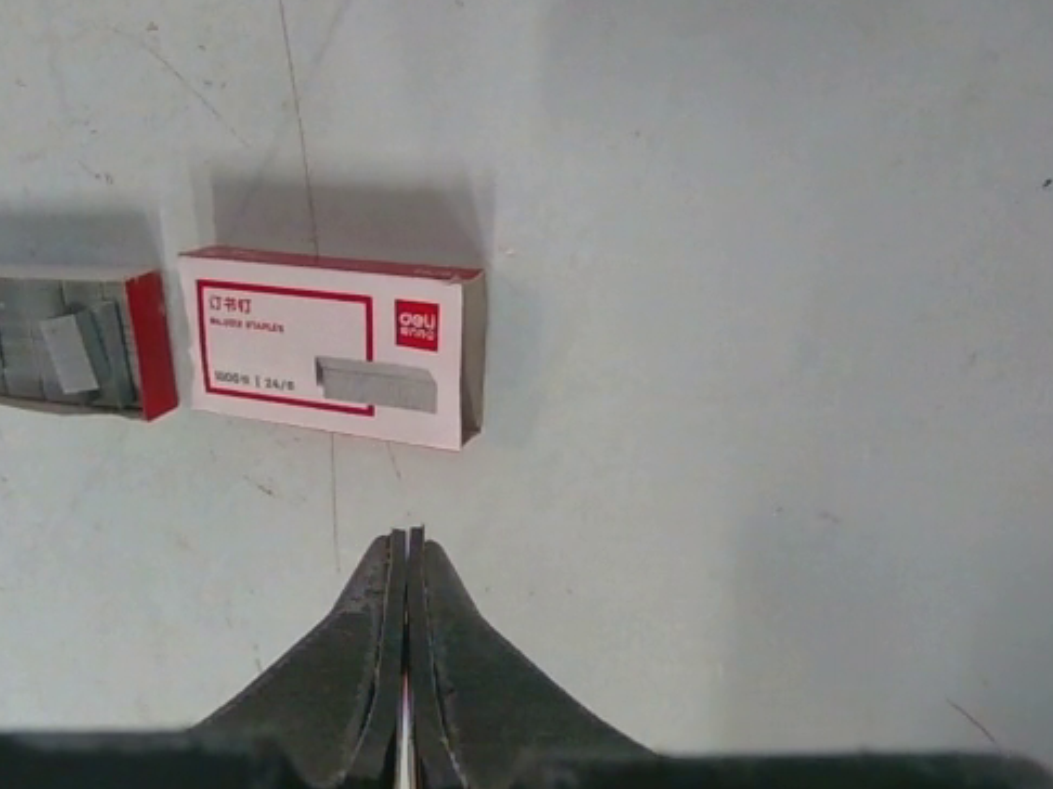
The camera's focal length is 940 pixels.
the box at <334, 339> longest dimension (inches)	3
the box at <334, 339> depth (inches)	8
